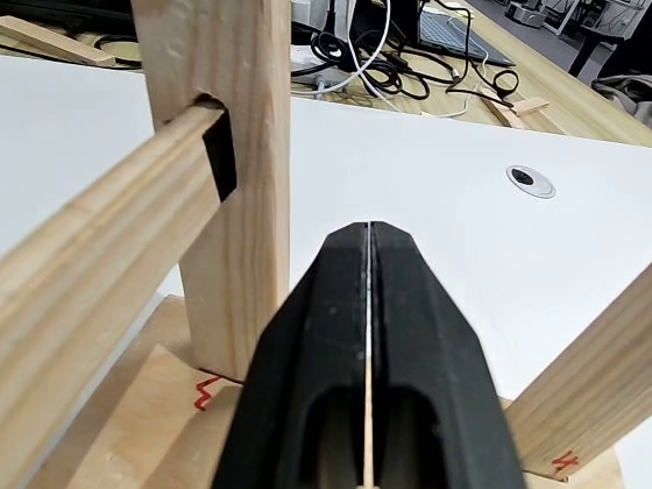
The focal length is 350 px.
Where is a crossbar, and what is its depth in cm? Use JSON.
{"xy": [105, 235], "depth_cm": 5.6}
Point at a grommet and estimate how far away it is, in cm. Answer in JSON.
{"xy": [528, 177], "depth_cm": 41.4}
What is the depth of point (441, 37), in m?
0.750
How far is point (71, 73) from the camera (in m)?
0.315
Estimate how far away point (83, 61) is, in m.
0.342
